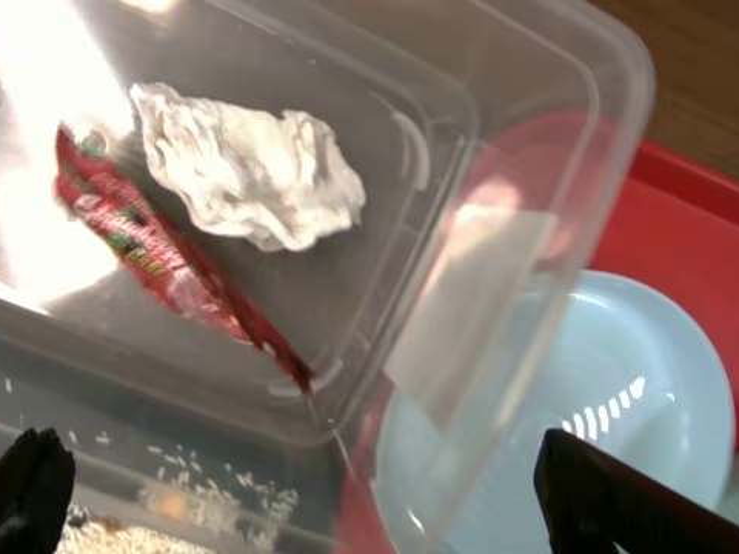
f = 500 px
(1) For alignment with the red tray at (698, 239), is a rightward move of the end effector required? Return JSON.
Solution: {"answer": true}
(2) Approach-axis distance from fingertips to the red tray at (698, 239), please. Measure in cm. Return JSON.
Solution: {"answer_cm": 17.2}
